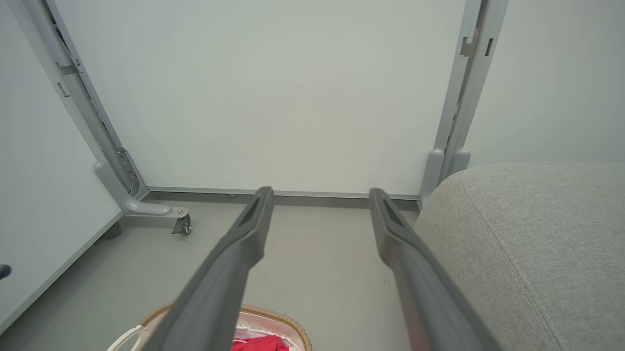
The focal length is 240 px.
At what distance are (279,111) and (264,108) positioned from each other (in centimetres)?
4.0

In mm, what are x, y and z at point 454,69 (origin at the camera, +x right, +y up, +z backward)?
(323, 238, -535)

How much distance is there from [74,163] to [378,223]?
0.810 meters

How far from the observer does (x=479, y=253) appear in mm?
279

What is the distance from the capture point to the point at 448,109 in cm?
58.5

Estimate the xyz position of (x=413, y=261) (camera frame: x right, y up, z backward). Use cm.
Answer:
(3.1, -2.6, -7.3)

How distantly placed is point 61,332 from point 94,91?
627 mm

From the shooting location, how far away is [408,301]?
0.069m

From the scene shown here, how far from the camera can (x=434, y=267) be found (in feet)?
0.230

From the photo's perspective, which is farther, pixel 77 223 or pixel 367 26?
pixel 77 223

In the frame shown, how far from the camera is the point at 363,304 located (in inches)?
21.33

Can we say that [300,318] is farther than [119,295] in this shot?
No

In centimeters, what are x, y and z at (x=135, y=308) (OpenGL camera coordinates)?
(-42.6, -32.2, -56.0)

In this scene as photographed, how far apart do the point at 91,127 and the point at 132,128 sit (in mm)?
99

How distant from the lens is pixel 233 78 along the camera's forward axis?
23.79 inches

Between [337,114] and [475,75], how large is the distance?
1.067 feet

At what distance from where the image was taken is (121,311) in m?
0.555

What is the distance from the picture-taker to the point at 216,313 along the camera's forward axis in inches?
2.39

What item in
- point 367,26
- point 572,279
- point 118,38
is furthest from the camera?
point 118,38

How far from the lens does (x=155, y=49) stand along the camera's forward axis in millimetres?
584

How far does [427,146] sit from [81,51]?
3.126 feet

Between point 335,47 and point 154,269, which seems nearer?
point 335,47

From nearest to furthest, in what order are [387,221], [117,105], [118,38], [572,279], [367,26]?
[387,221] < [572,279] < [367,26] < [118,38] < [117,105]
